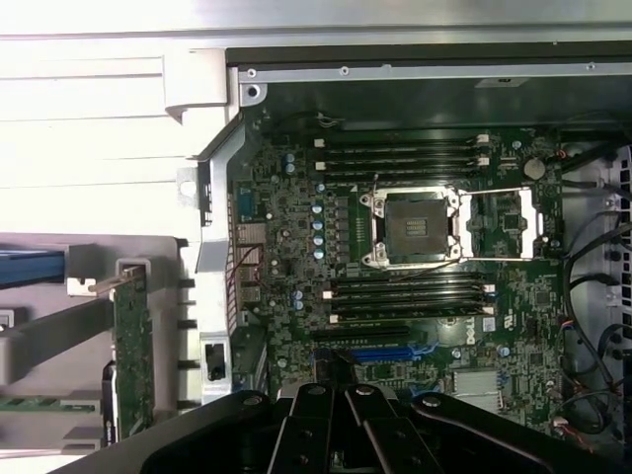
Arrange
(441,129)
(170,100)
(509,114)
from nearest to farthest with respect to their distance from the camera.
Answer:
(170,100) < (509,114) < (441,129)

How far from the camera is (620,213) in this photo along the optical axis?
0.367 meters

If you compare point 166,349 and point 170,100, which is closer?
point 170,100

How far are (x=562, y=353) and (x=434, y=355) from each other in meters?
0.124

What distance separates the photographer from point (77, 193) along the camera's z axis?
372 mm

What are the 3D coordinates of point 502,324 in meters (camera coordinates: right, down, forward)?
(0.177, 0.079, 0.367)

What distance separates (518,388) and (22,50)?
574 millimetres

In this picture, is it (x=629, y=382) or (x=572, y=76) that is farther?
(x=629, y=382)

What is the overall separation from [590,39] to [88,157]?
19.77 inches

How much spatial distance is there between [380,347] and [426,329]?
4.6 cm

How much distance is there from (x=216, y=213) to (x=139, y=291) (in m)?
0.149

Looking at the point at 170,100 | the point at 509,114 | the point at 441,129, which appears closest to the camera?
the point at 170,100

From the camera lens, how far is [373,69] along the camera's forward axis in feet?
0.689

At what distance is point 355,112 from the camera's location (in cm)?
29.8

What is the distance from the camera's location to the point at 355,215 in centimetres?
35.9

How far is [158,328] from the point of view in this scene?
372 millimetres

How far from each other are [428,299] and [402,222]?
7.6 cm

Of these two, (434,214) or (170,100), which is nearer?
(170,100)

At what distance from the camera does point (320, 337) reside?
0.358 meters

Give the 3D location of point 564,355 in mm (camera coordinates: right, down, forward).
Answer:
(239, 110, 368)

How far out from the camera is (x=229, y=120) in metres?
0.210

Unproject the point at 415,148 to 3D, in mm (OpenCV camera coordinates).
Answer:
(92, -86, 357)

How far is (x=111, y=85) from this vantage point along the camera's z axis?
1.213 feet
